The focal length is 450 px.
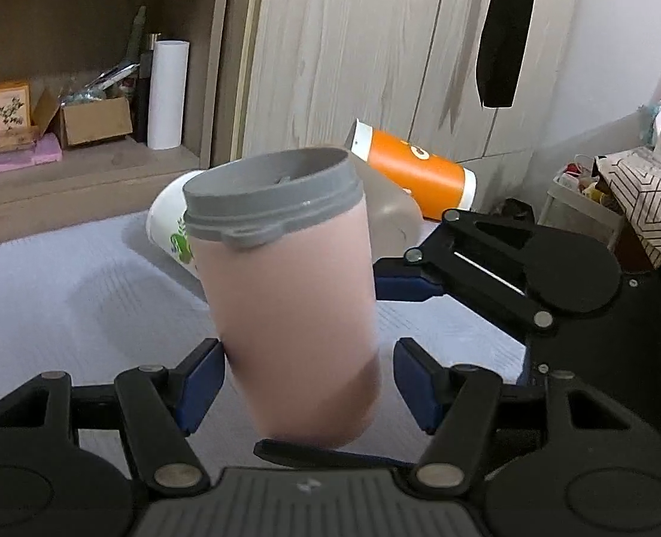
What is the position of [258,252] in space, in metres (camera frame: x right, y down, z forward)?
(-0.020, -0.004, 0.121)

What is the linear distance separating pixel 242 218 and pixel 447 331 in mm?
237

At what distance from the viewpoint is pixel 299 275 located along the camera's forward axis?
0.123m

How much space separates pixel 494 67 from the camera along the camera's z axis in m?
0.770

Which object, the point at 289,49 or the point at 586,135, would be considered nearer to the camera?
the point at 289,49

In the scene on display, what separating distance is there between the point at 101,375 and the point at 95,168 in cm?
48.9

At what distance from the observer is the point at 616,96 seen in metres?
1.111

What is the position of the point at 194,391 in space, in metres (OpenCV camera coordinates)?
(-0.035, 0.033, 0.111)

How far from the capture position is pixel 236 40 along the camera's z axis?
570mm

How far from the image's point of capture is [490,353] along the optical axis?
307 mm

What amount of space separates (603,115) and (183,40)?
123.8cm

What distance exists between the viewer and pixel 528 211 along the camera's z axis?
134.6 cm

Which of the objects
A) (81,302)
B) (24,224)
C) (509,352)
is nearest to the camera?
(81,302)

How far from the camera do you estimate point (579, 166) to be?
1108mm

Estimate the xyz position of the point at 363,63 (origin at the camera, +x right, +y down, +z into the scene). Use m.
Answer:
(0.058, -0.345, 0.697)

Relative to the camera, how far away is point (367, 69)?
2.340 ft

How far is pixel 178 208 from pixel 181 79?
0.468 meters

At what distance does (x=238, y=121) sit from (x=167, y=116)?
13.7cm

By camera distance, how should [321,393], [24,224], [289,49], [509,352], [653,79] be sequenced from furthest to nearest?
[653,79] → [289,49] → [24,224] → [509,352] → [321,393]

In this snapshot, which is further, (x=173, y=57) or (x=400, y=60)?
(x=400, y=60)

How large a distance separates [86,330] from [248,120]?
465 mm

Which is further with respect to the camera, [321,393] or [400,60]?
[400,60]

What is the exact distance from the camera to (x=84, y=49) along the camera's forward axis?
0.673 m
